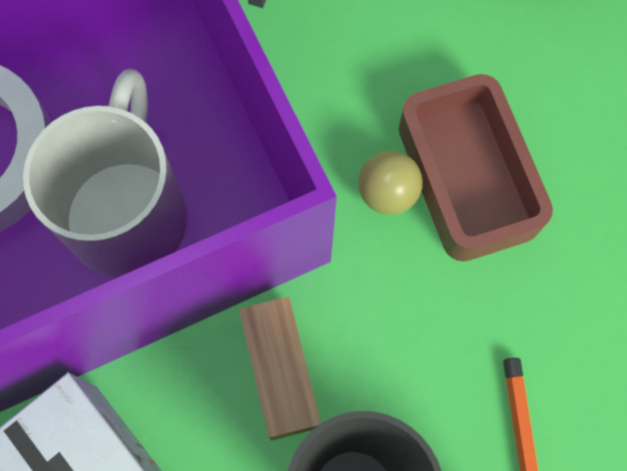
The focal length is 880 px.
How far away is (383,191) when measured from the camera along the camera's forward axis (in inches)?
19.50

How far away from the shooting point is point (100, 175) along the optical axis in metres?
0.525

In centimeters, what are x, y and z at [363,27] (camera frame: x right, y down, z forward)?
(3.2, -13.3, 56.2)

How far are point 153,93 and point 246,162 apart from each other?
75 millimetres

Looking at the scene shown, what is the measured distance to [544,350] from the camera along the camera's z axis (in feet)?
1.654

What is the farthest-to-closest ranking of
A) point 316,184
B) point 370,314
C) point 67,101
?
point 67,101 > point 370,314 > point 316,184

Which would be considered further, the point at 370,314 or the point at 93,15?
the point at 93,15

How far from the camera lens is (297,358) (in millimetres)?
473

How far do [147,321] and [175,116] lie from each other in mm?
146

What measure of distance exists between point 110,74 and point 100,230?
103 millimetres

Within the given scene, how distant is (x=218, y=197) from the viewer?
0.526 metres

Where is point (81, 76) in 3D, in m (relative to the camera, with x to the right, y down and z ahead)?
(-0.146, -0.100, 0.548)

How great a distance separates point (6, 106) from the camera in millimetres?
535

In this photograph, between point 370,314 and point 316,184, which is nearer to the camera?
point 316,184

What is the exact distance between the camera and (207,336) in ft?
1.659

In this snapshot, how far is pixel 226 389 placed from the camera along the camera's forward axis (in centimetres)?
49.7

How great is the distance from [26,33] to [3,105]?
0.052 metres
